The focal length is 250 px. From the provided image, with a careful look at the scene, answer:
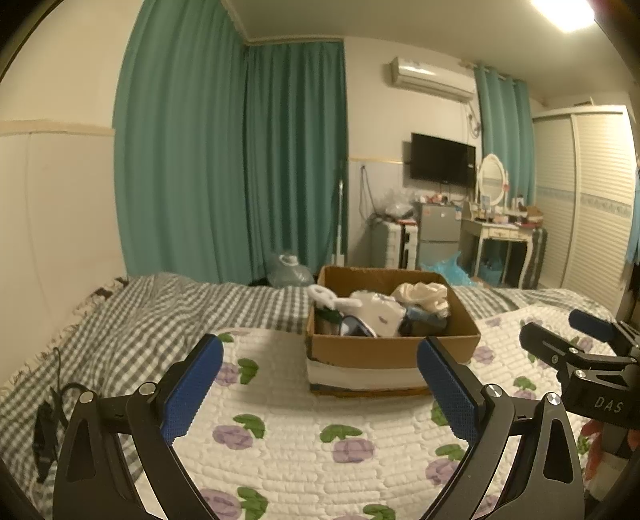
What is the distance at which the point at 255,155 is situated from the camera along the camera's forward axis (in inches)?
77.67

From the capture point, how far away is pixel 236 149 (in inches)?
68.85

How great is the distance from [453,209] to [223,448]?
6.839 ft

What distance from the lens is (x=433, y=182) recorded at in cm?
200.1

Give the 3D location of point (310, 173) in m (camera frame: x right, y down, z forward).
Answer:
(-0.067, -0.853, 2.069)

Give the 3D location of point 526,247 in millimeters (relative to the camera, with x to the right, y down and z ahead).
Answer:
(2101, -215, 1806)

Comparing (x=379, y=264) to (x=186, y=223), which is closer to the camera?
(x=186, y=223)

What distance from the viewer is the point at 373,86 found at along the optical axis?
1.756 metres

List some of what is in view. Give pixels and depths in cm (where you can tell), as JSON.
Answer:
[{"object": "black cable", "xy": [48, 420]}, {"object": "cardboard box", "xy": [352, 352], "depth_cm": 25.7}, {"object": "white plush toy", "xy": [328, 297], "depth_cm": 30.8}, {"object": "grey checked blanket", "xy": [140, 320], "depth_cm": 31.0}, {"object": "cream cloth", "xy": [422, 293], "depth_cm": 34.8}]

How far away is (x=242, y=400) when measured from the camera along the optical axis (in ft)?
0.900

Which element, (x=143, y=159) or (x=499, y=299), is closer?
(x=499, y=299)

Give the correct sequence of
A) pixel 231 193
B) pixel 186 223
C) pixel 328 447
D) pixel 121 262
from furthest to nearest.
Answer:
pixel 231 193
pixel 186 223
pixel 121 262
pixel 328 447

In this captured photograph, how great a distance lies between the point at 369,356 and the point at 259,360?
0.549 feet

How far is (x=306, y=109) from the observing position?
1854 mm

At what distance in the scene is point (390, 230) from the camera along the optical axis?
1761 millimetres

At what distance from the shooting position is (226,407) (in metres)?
0.257

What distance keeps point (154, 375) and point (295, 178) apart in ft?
6.805

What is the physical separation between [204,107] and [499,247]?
2845 mm
